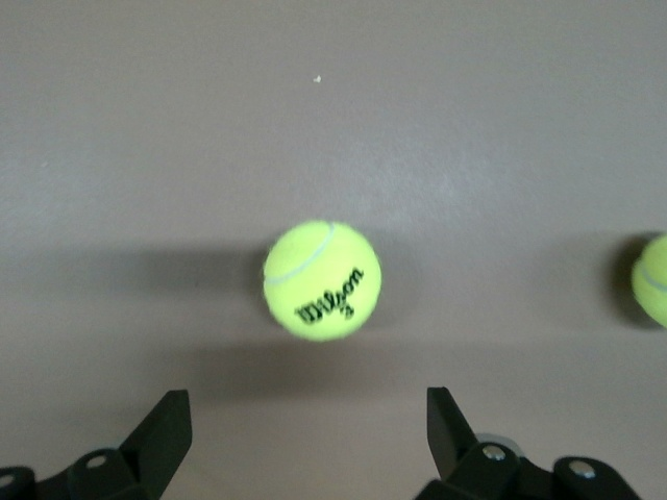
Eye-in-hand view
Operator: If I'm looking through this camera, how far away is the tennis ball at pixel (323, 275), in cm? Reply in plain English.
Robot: The tennis ball at pixel (323, 275) is at a depth of 21 centimetres.
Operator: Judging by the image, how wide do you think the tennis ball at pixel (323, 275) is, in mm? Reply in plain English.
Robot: A gripper closing on the tennis ball at pixel (323, 275) needs an opening of about 65 millimetres.
